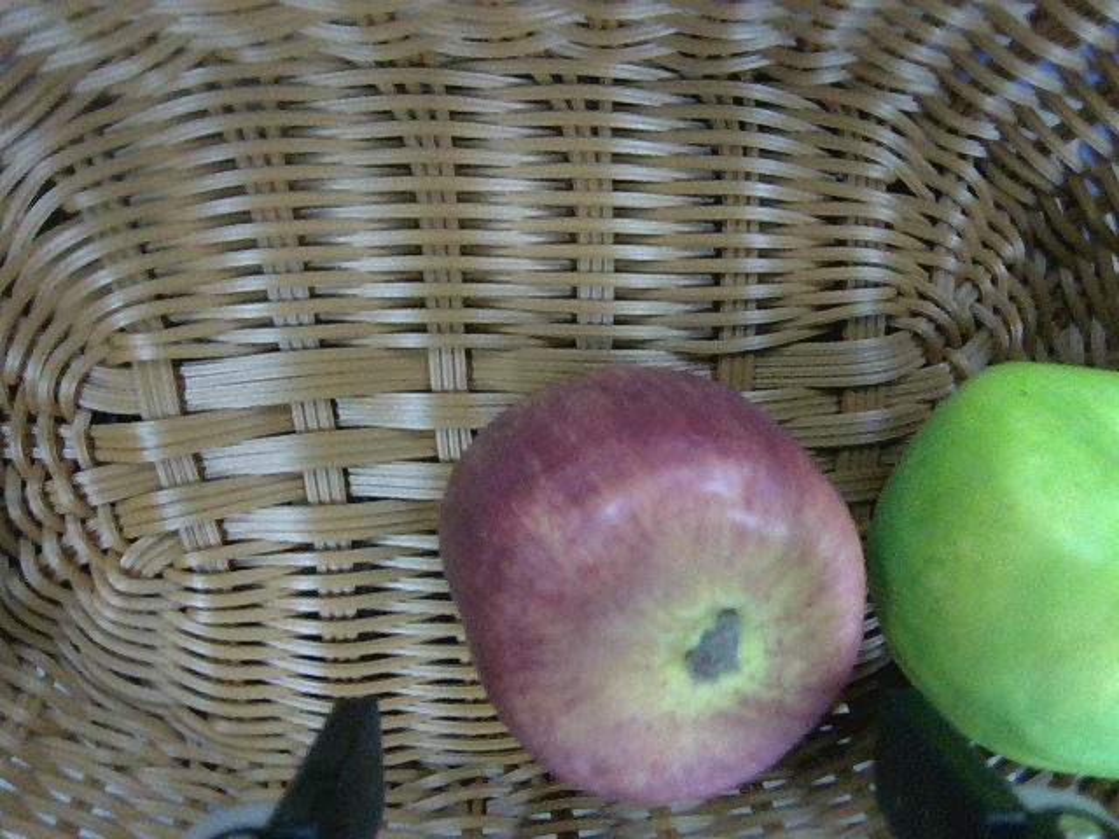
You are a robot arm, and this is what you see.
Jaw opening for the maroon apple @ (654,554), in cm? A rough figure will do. 7cm.
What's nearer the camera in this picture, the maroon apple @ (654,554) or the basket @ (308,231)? The maroon apple.
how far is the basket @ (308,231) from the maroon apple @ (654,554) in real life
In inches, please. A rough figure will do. 4in.
